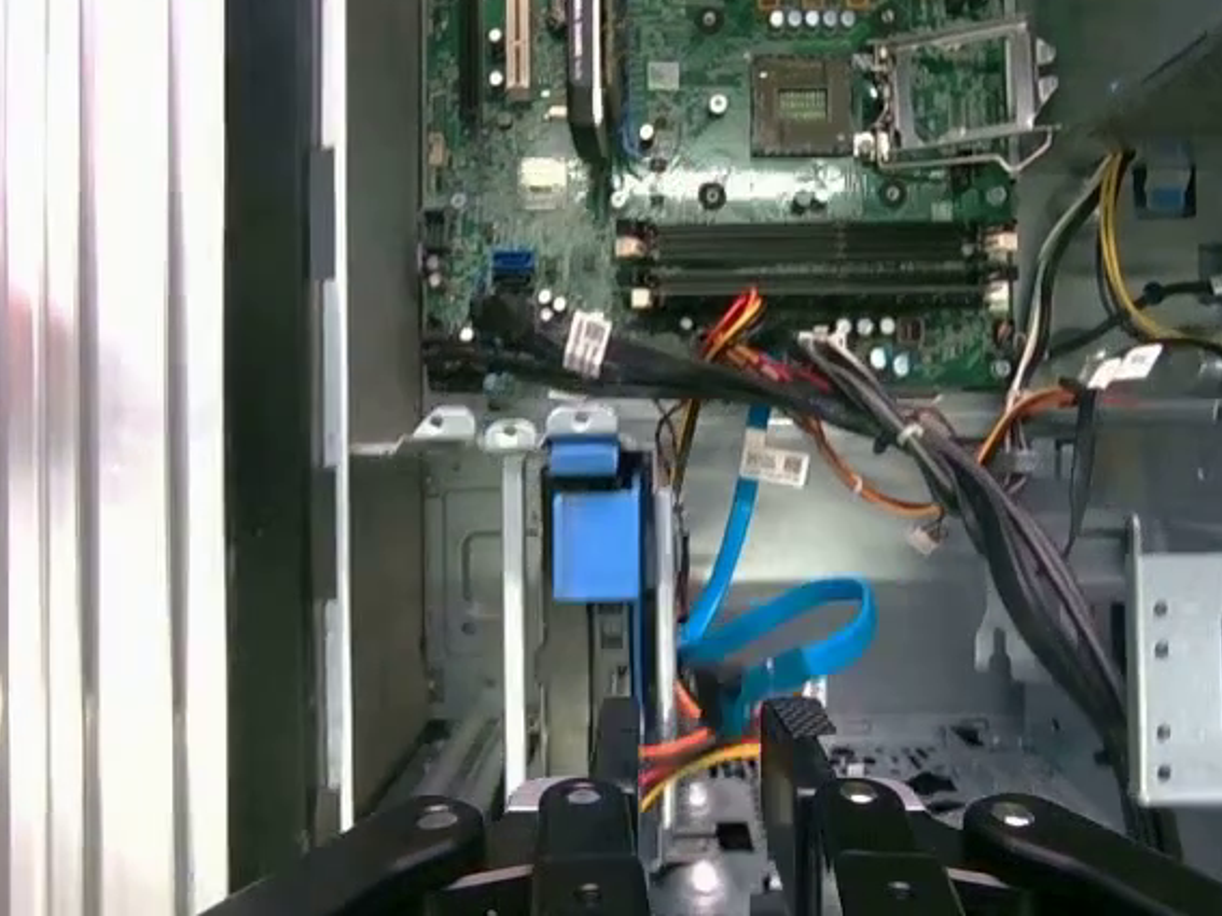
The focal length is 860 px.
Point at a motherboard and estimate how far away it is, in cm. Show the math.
Pixel: (705, 91)
Edge pixels: (426, 130), (1014, 135)
Apparent size = √((1014 − 426)² + (135 − 130)²) = 588 px
Physical size ≈ 23.7 cm
Distance from the camera = focal length × physical size / apparent size = 860 × 23.7 / 588 = 34.7 cm
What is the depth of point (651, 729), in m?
0.219
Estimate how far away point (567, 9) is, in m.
0.289
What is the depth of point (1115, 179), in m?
0.338
